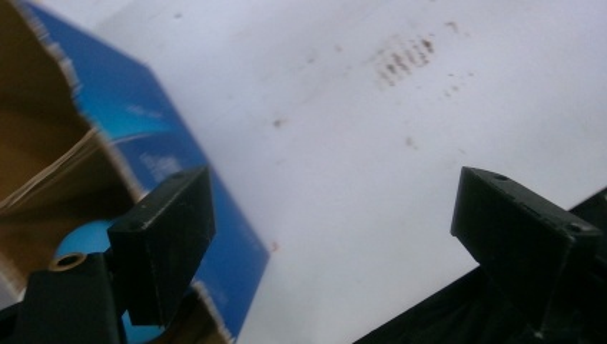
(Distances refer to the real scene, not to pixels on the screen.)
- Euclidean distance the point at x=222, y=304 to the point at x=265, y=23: 27.5 cm
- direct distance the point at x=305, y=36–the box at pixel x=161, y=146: 18.9 cm
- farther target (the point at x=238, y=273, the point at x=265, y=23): the point at x=265, y=23
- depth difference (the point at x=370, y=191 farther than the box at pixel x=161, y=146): 10.0 cm
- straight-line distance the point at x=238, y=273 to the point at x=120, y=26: 28.8 cm
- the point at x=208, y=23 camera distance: 32.8 cm
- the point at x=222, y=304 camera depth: 19.7 cm
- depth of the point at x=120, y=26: 32.9 cm
